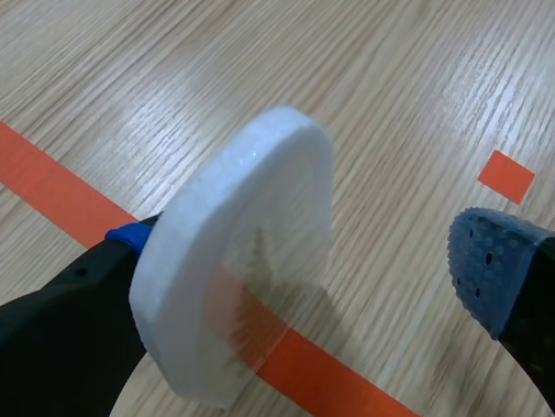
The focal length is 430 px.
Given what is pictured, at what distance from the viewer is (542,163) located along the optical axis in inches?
7.04

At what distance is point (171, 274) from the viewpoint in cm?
7.5

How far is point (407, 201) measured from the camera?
17.2 centimetres

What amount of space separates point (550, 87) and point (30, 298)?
0.708ft

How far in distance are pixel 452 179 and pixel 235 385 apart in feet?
0.380

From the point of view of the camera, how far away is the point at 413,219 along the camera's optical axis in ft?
0.556

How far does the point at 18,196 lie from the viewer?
172 mm

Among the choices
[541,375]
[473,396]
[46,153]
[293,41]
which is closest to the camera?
[541,375]

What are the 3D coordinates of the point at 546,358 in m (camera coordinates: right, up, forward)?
(0.058, -0.032, 0.090)

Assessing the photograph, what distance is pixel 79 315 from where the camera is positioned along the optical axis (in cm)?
8.3

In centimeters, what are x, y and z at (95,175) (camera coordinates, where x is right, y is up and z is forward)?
(-7.3, 1.3, 17.5)

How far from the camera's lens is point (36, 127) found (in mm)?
183

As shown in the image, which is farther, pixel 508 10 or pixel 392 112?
pixel 508 10

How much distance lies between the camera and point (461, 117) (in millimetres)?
186

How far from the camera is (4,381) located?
0.068 meters

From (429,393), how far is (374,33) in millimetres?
156

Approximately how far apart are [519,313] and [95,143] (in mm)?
163

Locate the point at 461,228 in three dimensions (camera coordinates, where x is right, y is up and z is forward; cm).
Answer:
(5.1, -0.5, 11.7)

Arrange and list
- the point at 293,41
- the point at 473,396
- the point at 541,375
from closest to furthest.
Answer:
the point at 541,375 → the point at 473,396 → the point at 293,41

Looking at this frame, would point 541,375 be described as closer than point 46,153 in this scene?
Yes

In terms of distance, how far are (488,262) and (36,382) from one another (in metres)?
0.101

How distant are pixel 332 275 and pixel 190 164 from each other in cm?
7.2

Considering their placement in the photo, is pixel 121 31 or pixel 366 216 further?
pixel 121 31
